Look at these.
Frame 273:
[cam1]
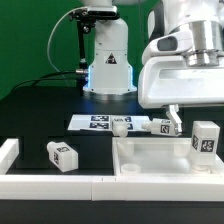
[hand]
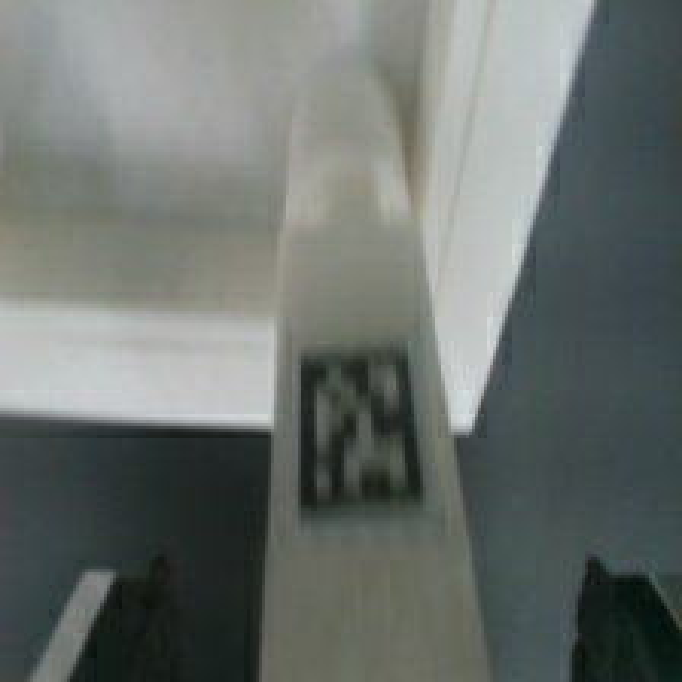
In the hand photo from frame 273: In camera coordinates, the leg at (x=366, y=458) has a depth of 8 cm.
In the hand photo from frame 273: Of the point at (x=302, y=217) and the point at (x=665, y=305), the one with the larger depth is the point at (x=665, y=305).
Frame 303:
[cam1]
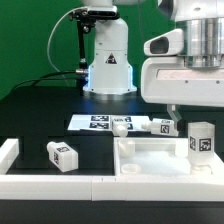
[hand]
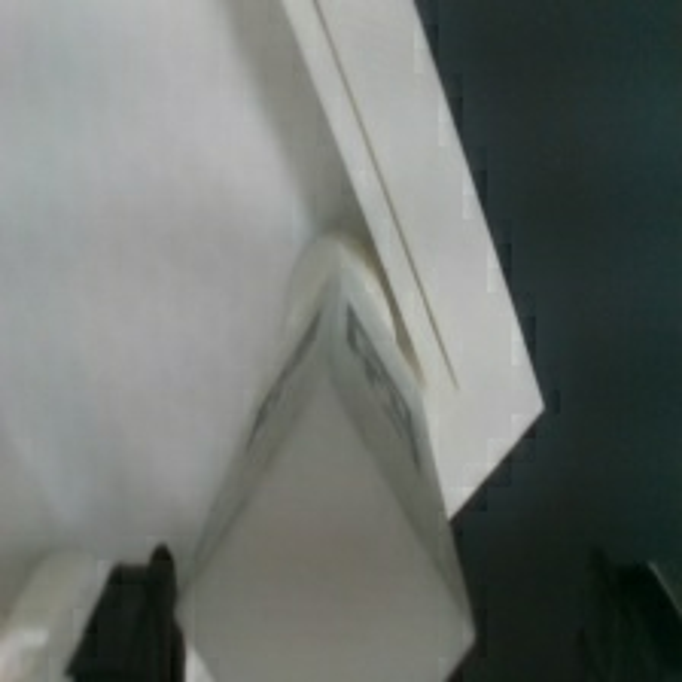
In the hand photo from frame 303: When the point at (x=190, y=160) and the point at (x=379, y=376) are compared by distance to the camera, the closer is the point at (x=379, y=376).
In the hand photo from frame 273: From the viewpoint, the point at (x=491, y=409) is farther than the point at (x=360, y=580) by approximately 13 cm.
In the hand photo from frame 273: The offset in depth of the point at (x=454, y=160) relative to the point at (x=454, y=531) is 4 cm.
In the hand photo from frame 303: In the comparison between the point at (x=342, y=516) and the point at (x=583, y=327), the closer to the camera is the point at (x=342, y=516).
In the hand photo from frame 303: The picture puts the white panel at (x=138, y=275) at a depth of 16 cm.
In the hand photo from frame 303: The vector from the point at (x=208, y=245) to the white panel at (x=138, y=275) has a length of 2 cm.
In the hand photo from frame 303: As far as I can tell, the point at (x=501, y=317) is 14 cm from the camera.
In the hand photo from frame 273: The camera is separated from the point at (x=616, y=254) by 17 cm.
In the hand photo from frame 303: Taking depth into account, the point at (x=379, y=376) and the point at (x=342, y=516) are 3 cm apart.
